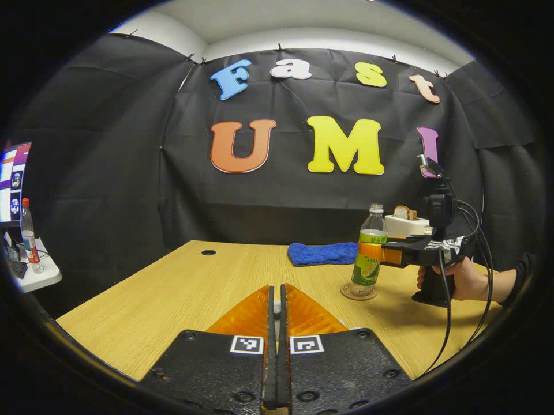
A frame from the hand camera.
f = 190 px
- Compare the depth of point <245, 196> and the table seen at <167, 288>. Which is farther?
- Point <245, 196>
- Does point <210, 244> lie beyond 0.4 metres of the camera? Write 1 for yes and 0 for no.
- 1
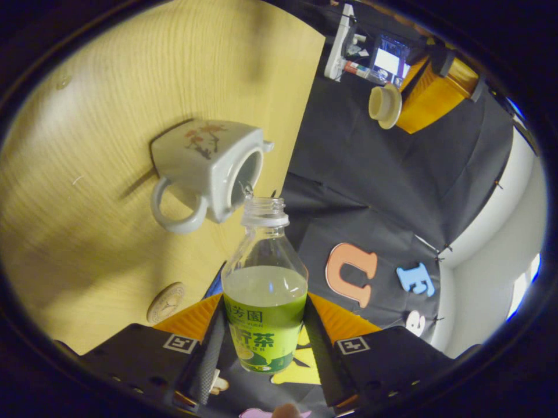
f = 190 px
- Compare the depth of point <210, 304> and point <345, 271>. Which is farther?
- Point <345, 271>
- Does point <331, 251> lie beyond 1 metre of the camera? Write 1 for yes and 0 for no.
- 0
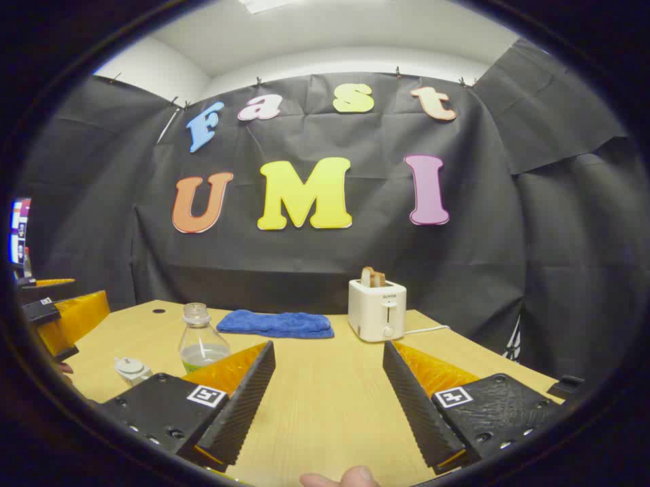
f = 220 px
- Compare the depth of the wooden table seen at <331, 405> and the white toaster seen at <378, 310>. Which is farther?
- The white toaster
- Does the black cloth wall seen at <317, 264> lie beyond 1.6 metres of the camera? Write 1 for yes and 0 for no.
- 0
